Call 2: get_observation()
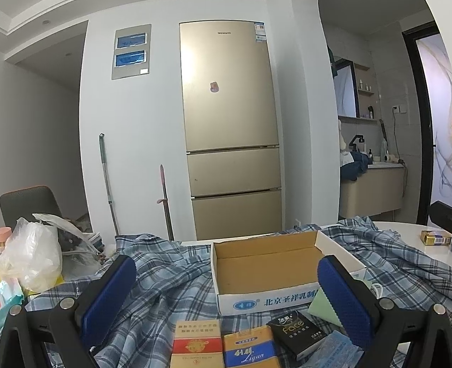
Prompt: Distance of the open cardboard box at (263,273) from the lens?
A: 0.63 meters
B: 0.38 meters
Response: B

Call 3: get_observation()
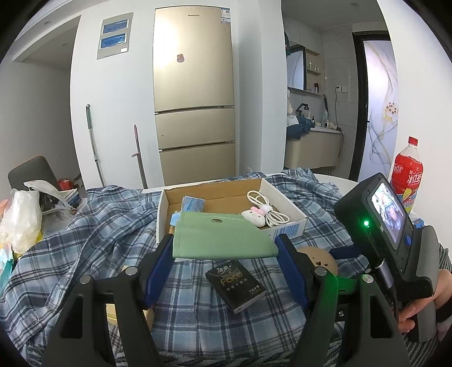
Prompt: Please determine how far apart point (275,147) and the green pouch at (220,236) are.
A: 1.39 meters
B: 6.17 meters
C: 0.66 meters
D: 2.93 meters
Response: A

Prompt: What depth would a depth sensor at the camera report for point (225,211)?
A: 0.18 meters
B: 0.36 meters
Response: B

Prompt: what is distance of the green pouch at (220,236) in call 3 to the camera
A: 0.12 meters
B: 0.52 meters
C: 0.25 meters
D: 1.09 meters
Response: A

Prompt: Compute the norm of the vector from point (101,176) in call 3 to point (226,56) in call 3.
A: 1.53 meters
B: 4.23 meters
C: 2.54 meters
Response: A

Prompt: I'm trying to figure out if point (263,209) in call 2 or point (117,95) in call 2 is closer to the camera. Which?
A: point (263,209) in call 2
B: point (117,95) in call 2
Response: A

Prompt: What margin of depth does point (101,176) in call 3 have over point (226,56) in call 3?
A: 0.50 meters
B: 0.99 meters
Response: A

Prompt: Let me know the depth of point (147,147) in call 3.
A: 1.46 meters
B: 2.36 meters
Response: A

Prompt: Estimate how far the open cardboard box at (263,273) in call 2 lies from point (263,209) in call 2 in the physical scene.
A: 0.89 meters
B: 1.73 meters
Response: A

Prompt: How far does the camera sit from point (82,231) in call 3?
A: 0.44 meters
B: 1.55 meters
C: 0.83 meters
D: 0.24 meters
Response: D

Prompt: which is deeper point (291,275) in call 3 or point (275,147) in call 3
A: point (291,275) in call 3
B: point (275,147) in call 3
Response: B

